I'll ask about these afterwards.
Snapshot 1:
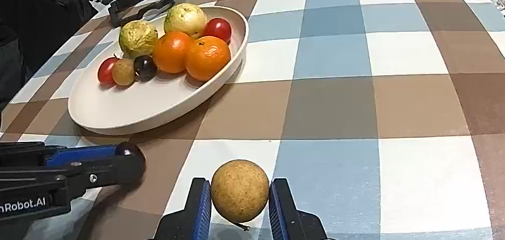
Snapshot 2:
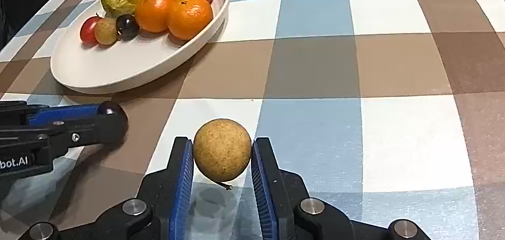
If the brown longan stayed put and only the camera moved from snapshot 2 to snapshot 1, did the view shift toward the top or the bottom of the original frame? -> the top
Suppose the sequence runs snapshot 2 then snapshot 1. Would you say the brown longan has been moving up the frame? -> no
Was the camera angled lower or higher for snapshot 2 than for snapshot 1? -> lower
